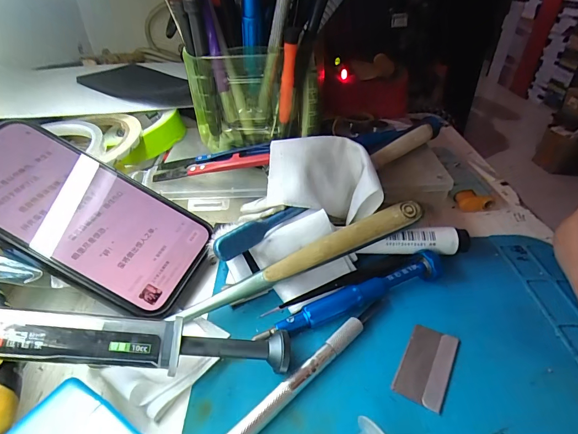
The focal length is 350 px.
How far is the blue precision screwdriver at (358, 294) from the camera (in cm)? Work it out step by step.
Edge pixels: (253, 339), (439, 255)
Physical size across the line of sight ~ 10.1 cm
Apparent size = sqrt((439 - 253)**2 + (339 - 255)**2) = 204 px
Distance from the camera = focal length * physical size / apparent size = 350 * 10.1 / 204 = 17.3 cm
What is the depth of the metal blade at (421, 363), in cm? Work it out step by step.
Edge pixels: (438, 332), (414, 402)
Physical size across the line of sight ~ 3.2 cm
Apparent size = sqrt((438 - 414)**2 + (402 - 332)**2) = 74 px
Distance from the camera = focal length * physical size / apparent size = 350 * 3.2 / 74 = 15.1 cm
